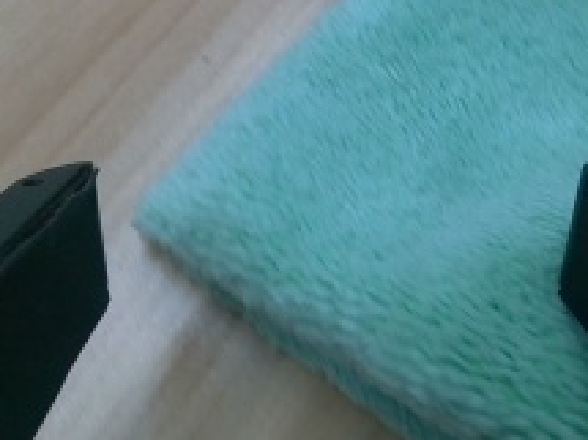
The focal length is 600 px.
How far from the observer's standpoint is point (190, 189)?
0.126m

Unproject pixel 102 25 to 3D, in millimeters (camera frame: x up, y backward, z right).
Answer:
(56, -171, -55)

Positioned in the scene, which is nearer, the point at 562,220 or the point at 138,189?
the point at 562,220

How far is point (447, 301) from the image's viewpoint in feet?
0.338

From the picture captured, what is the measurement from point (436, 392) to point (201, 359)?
0.063m

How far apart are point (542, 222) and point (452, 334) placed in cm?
2.9

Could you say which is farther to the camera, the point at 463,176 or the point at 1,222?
the point at 463,176

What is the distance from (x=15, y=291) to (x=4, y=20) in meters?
0.128

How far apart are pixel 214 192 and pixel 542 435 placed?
0.075 m

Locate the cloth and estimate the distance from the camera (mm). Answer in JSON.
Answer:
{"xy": [458, 192], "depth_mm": 127}

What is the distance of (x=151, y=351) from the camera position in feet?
0.461

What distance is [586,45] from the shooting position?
151mm

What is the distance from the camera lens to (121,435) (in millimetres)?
134

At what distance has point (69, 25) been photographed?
170 mm

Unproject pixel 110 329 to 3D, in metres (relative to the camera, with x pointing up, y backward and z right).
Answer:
(-0.026, -0.142, -0.043)

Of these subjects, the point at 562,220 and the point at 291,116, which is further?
the point at 291,116

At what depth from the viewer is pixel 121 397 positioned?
5.39 inches

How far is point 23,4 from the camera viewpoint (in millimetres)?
173
